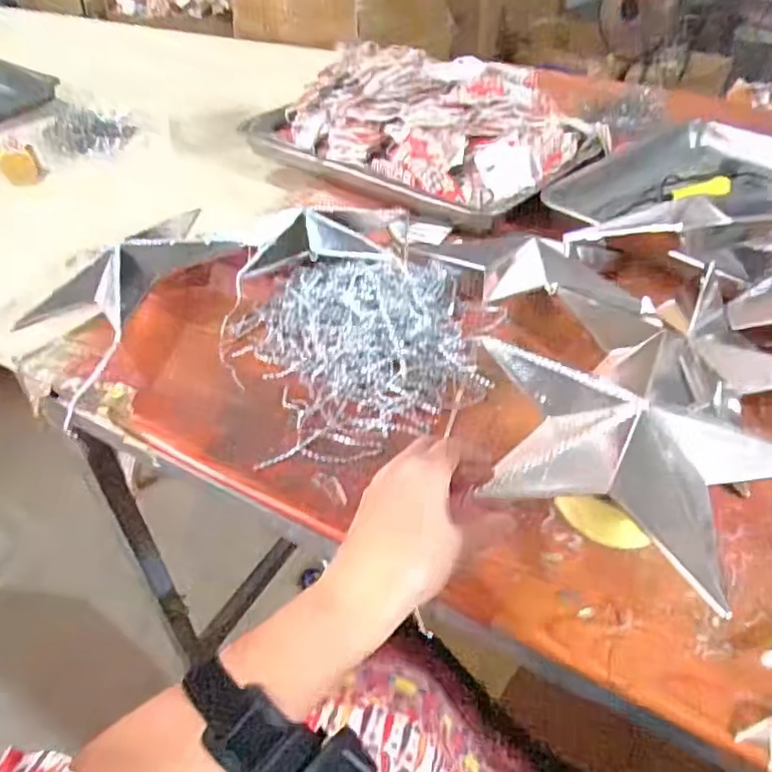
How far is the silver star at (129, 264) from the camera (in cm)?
67.7
